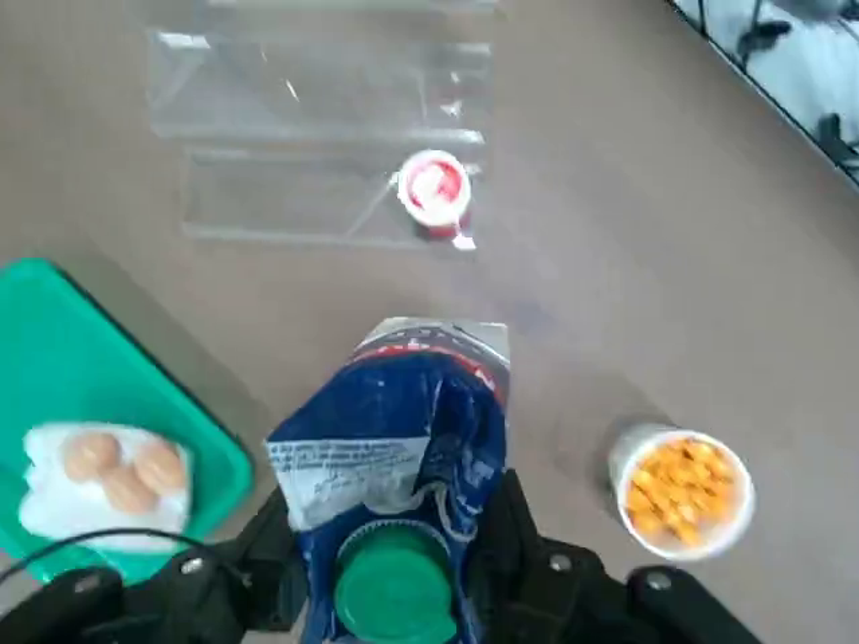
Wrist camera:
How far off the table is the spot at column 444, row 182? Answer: ~11.2 cm
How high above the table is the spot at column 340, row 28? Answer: ~0.0 cm
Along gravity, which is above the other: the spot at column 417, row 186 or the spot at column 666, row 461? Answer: The spot at column 417, row 186
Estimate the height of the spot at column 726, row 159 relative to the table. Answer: ~0.0 cm
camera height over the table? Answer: ~52.8 cm
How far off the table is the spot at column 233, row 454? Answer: ~1.9 cm
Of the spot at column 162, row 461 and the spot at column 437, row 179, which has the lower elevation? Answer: The spot at column 162, row 461
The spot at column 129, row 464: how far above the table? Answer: ~3.3 cm
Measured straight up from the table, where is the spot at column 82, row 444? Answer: ~4.1 cm
